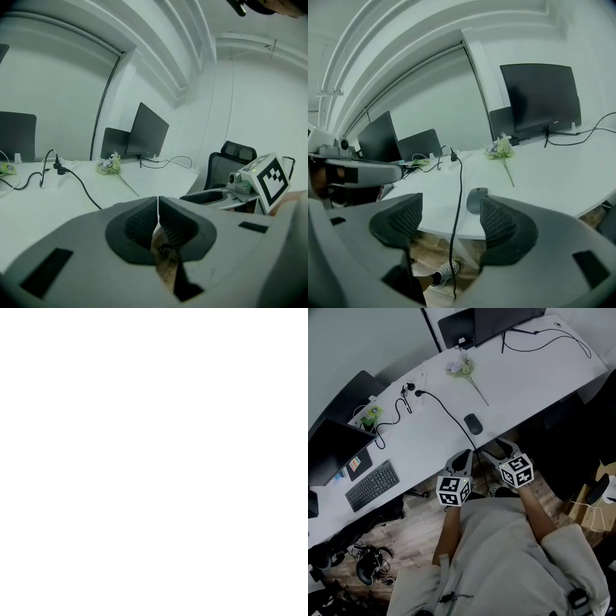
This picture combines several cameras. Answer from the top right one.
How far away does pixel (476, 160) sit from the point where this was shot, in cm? approx. 55.8cm
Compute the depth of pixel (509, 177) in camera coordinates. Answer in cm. approx. 33.4cm
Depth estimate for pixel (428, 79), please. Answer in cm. approx. 79.1cm
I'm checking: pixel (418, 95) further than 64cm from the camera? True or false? true
